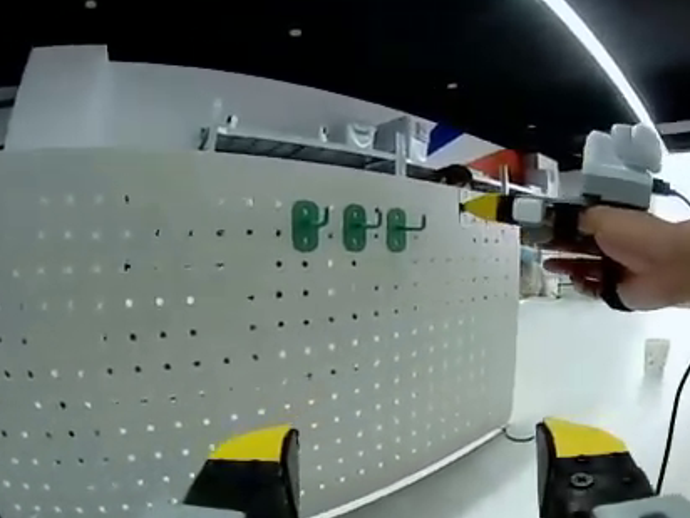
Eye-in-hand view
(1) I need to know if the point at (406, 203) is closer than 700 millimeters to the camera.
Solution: yes
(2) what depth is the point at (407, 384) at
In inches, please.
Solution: 14.9 inches
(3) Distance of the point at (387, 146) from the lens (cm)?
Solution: 295.2 centimeters
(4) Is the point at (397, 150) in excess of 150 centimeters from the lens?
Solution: yes
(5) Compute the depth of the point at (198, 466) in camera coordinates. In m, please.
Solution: 0.257 meters
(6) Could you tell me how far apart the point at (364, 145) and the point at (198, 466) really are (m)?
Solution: 2.824 meters
